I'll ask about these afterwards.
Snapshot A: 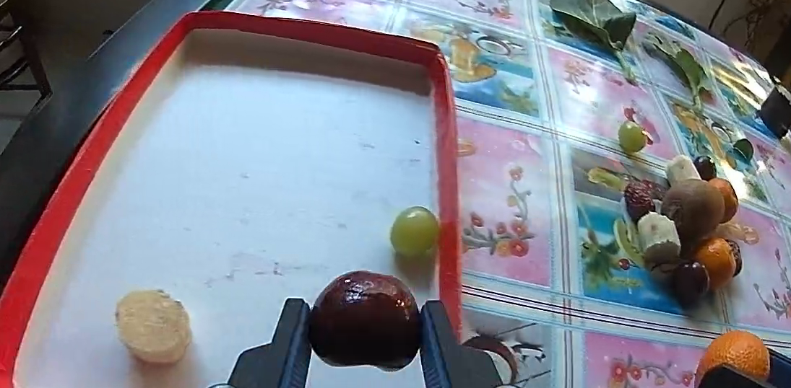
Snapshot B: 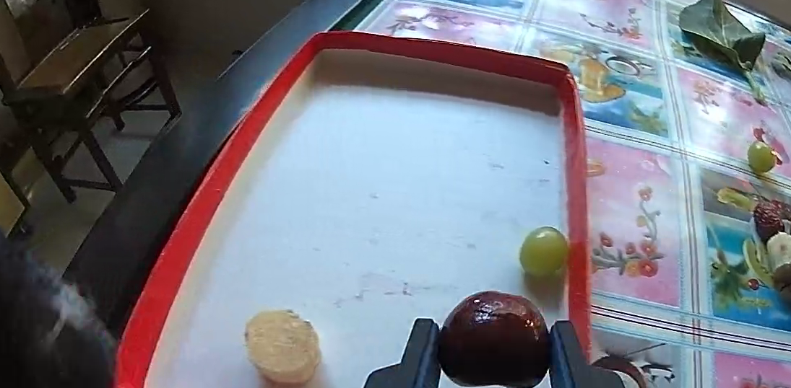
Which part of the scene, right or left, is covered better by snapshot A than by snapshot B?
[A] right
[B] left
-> A
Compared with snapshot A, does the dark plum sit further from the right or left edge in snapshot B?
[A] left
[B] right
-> A
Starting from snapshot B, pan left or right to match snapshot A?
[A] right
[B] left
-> A
